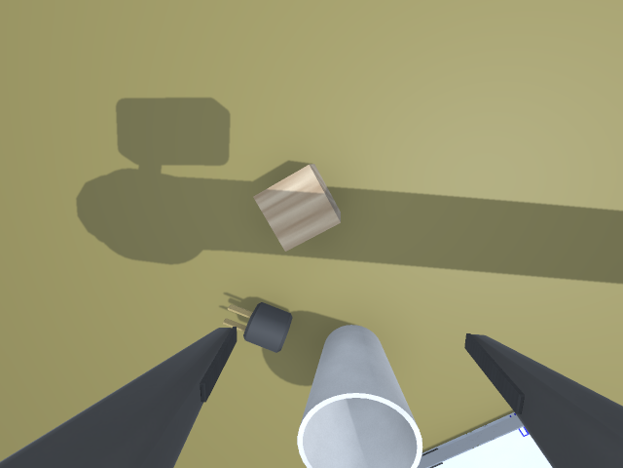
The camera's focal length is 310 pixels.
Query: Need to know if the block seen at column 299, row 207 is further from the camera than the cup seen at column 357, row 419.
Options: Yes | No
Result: No
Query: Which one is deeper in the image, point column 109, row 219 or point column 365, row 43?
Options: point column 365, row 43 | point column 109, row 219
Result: point column 109, row 219
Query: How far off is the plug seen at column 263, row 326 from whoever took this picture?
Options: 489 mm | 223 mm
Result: 223 mm
